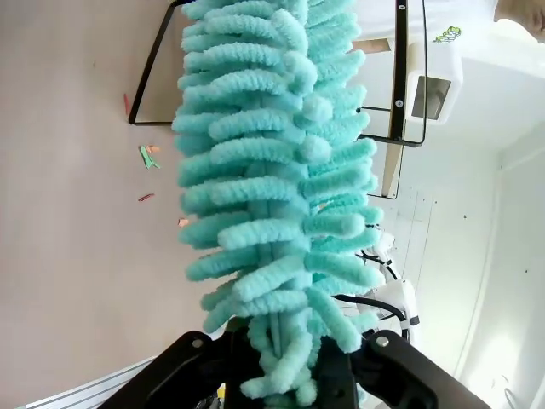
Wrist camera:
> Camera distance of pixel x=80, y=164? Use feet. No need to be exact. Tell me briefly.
1 foot.
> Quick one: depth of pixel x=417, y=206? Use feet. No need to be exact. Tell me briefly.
Somewhere near 11 feet.
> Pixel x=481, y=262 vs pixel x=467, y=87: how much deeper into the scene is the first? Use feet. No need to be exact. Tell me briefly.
3 feet, approximately.
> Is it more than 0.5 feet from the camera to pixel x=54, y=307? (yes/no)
Yes
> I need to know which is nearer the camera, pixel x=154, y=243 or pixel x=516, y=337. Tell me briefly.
pixel x=154, y=243
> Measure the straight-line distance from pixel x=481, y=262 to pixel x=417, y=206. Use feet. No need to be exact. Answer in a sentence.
My estimate is 3 feet.
